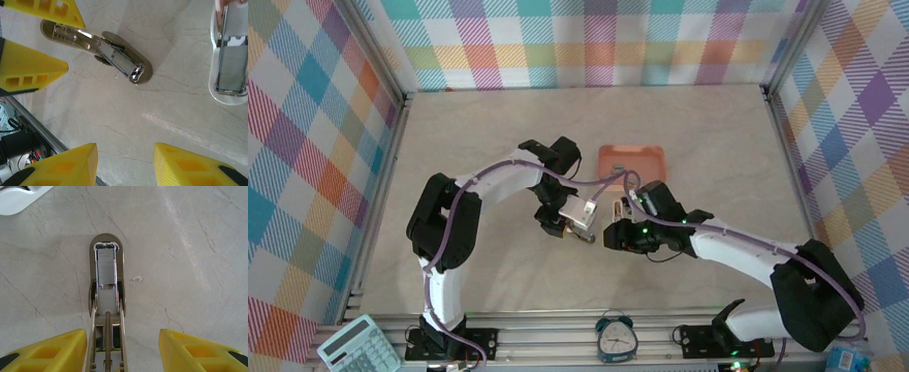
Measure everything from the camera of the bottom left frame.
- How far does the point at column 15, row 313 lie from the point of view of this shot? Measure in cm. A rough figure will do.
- 13 cm from the camera.
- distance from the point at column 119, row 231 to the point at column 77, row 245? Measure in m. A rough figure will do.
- Around 0.04 m, point to point.
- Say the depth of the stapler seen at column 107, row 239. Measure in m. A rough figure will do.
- 0.12 m.
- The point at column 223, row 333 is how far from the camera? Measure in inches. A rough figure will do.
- 6 in or so.
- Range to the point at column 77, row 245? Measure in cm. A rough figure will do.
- That's 13 cm.
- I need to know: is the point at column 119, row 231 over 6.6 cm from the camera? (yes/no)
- yes
